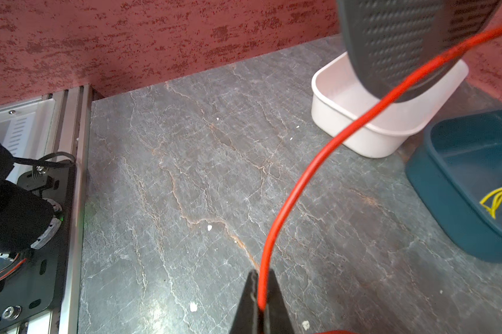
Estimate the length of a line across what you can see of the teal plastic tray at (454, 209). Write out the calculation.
Physical size ≈ 16.7 cm
Edges: (473, 114), (473, 255)
Size in the image = 255 - 114 = 141 px
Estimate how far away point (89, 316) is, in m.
0.206
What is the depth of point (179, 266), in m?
0.228
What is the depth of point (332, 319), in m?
0.198
